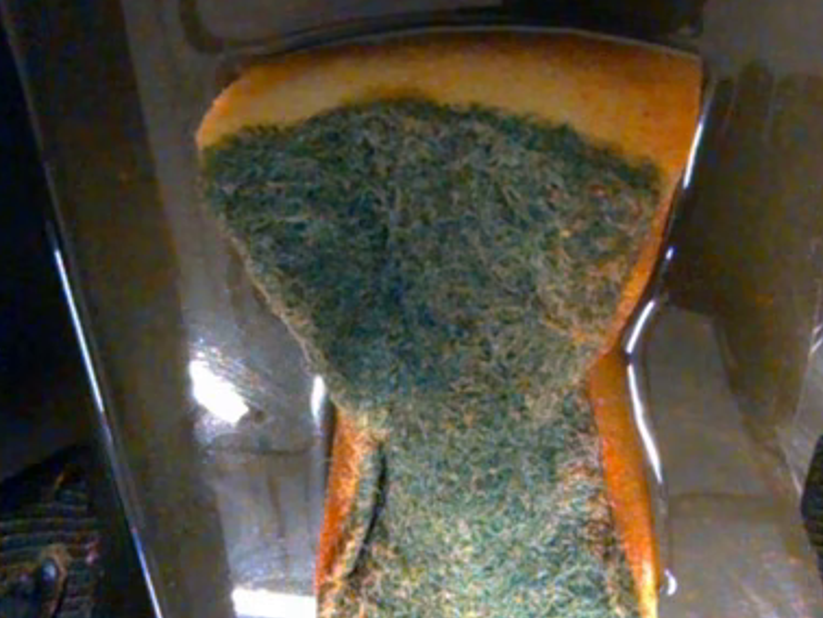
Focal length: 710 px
[request] How much should the hand move in the plane at right angles to the fingers to point right at the sponge at 460,316 (centimeters)?
[reply] right 0.1 centimeters, then up 2.5 centimeters
[request] What distance is the sponge at 460,316 from the camera at (centimeters)?
[reply] about 8.6 centimeters
